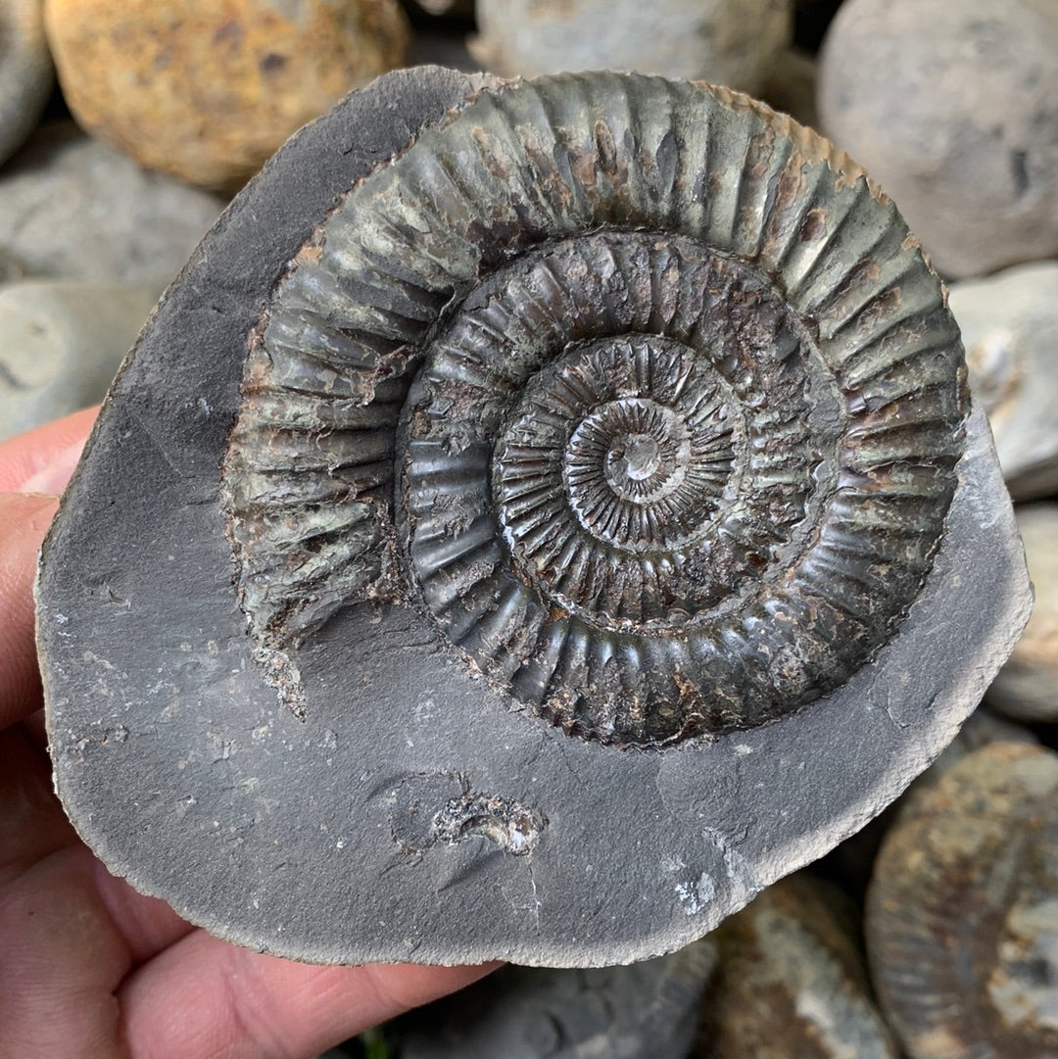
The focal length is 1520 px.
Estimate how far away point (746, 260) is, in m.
0.14
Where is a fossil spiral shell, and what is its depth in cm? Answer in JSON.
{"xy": [604, 412], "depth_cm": 14.8}
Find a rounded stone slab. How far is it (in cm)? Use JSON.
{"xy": [387, 669], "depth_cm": 15.7}
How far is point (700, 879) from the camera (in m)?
0.16
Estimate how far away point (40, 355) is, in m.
0.20
